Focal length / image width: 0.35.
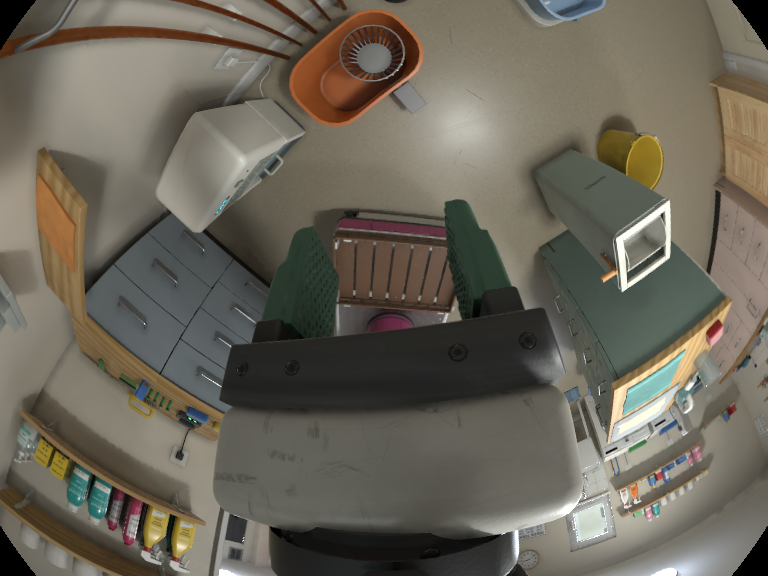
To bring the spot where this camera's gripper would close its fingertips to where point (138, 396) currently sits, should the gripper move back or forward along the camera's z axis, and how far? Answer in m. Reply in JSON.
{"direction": "forward", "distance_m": 0.504}

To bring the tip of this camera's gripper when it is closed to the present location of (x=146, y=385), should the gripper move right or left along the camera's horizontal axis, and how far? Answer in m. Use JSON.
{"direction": "left", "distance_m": 0.870}

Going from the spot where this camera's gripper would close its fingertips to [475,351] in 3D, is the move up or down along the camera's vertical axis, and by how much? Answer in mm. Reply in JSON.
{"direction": "down", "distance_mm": 37}

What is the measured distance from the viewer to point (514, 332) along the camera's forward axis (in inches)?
2.41

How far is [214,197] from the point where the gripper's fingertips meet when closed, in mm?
696

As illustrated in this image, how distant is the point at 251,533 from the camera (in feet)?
9.097

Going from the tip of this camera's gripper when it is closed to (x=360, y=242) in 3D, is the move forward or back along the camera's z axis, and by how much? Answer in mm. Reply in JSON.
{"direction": "forward", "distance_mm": 879}

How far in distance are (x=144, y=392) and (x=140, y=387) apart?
2.5 cm

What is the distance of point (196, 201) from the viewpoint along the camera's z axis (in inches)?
23.96

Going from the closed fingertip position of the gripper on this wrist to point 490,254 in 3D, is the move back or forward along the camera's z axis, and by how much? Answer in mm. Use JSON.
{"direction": "back", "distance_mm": 44}

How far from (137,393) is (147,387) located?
0.053 m

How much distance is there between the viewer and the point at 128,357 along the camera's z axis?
0.615 m

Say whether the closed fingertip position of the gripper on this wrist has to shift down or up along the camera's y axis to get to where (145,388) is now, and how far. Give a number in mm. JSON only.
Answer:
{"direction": "down", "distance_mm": 388}

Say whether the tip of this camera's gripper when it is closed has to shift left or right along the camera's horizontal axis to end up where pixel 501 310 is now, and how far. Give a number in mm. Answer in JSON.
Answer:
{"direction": "right", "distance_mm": 32}

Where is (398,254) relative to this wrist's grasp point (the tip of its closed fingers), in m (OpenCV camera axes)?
(0.055, -0.107, 0.909)

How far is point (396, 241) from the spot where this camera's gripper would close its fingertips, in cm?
84.2

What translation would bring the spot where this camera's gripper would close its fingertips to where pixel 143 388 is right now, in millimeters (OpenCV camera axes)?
(-876, 387, 538)

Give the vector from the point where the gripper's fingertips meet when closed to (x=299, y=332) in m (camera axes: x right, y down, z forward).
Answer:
(-0.031, 0.038, -0.037)

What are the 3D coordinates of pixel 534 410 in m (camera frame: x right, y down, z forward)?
(0.032, 0.026, 0.048)

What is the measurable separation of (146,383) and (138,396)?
0.207ft
